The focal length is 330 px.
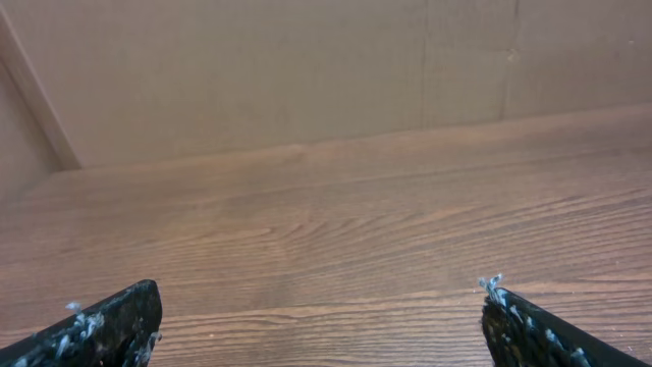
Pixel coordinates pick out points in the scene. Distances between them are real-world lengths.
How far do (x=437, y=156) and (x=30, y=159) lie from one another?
0.738 metres

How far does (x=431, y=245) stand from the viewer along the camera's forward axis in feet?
1.142

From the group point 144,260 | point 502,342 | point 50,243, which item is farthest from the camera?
point 50,243

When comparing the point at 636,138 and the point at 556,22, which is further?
the point at 556,22

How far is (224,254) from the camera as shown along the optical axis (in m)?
0.376

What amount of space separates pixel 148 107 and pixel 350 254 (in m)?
0.472

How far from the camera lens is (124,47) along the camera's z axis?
1.775 feet

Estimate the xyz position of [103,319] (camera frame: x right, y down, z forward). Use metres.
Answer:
(-0.049, 0.030, 0.071)

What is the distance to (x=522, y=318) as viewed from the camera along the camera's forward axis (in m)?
0.078

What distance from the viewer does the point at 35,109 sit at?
0.592 m

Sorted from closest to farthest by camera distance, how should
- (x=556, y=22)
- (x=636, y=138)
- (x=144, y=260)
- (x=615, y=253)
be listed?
1. (x=615, y=253)
2. (x=144, y=260)
3. (x=636, y=138)
4. (x=556, y=22)

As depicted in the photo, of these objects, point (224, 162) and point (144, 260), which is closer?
point (144, 260)

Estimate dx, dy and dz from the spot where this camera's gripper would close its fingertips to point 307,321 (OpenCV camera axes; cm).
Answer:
(-1.7, 8.5, 19.1)

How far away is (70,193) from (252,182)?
1.088ft

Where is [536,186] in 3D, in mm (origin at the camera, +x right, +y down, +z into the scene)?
(264, 3, 415)

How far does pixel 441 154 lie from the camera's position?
516 millimetres

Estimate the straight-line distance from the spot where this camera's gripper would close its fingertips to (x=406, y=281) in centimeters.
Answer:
23.4

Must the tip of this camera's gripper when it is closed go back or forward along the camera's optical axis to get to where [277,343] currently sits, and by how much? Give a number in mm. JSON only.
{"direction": "forward", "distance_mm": 176}

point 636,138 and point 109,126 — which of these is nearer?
point 636,138

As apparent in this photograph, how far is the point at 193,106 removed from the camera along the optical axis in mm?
590

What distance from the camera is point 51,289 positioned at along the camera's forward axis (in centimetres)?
36.2

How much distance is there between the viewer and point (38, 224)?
48.4 centimetres

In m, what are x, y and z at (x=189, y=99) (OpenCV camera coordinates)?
(-0.243, -0.149, 0.584)

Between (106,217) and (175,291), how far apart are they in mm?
230

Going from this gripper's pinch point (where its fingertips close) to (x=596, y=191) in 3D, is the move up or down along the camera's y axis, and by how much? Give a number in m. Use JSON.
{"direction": "up", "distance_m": 0.025}

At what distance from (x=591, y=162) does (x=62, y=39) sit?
82.3cm

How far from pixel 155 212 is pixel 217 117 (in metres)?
0.210
